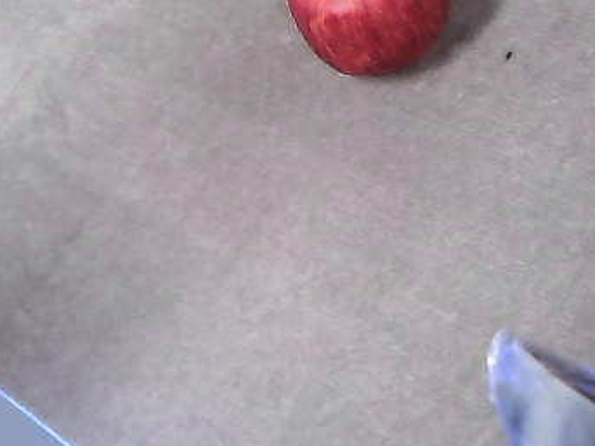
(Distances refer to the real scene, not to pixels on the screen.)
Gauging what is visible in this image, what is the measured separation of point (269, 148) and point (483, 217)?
10.5cm

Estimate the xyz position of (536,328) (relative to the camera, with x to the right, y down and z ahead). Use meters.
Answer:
(0.094, 0.042, 0.320)

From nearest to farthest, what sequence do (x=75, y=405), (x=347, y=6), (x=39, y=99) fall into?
(x=347, y=6)
(x=75, y=405)
(x=39, y=99)

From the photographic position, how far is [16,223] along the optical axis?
1.320 ft

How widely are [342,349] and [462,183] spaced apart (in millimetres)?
89

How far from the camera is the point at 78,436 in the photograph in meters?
0.354

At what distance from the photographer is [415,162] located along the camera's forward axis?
358 millimetres

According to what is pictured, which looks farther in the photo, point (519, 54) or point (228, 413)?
point (519, 54)

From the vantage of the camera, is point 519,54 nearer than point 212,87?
Yes

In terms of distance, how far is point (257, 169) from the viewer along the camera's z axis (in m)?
0.377

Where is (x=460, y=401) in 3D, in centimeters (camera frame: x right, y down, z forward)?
(6.4, 7.0, 31.8)

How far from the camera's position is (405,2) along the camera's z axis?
0.323 metres

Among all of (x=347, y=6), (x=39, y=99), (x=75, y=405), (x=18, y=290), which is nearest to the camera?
(x=347, y=6)

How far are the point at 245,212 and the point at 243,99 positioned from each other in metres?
0.061

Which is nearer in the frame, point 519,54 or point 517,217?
point 517,217

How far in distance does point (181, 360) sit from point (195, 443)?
3.7 centimetres

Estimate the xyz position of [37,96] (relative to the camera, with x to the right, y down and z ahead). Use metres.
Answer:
(-0.146, -0.071, 0.429)

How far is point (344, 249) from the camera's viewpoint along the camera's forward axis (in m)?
0.352

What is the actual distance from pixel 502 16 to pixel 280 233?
144 mm

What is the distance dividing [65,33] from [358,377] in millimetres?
259

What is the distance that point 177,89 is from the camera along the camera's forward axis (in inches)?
15.96

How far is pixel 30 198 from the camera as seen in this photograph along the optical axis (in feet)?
1.331

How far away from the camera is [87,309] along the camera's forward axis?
375 mm
